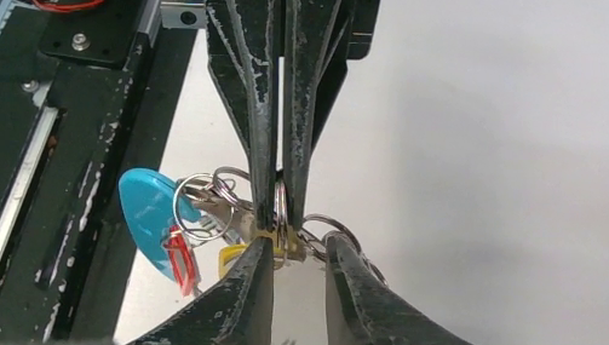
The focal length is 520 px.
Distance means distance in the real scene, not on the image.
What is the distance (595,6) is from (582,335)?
33.5 centimetres

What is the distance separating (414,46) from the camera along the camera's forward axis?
1.560 ft

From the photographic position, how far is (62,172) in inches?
15.22

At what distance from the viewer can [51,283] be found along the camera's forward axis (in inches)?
13.76

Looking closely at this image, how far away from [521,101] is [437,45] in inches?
3.53

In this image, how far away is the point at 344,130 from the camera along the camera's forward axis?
0.43 m

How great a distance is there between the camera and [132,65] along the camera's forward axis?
1.419ft

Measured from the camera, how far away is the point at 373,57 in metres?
0.47

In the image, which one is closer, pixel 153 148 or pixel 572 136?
pixel 153 148

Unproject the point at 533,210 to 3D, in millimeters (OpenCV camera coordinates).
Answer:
(182, 30, 413)

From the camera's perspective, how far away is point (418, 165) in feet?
1.38

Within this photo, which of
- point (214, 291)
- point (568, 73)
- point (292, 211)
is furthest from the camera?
point (568, 73)

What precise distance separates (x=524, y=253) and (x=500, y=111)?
12.8 cm

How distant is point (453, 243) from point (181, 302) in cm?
20.4

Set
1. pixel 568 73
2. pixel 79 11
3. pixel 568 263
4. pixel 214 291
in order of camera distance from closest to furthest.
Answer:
pixel 214 291
pixel 568 263
pixel 79 11
pixel 568 73

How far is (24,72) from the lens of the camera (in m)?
0.42

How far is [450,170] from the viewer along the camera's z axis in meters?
0.42

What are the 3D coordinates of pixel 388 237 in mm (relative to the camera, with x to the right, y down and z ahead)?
(63, 49, 390)

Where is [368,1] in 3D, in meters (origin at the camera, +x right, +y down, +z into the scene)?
(0.022, -0.060, 0.184)

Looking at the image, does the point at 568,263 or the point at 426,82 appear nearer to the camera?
the point at 568,263

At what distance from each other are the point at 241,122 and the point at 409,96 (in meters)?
0.30

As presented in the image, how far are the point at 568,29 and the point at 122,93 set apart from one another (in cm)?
41.7

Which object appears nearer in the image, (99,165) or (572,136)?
(99,165)
